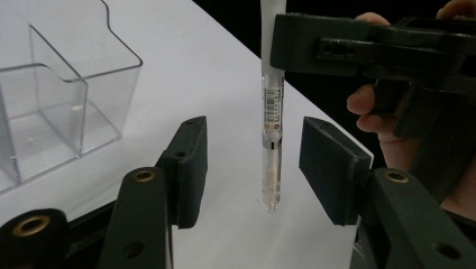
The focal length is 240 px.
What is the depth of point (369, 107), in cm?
14.1
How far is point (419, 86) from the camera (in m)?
0.109
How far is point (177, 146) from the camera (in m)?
0.083
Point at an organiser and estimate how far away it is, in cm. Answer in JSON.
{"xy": [62, 63], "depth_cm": 15.1}
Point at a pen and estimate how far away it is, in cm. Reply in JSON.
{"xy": [273, 157], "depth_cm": 14.3}
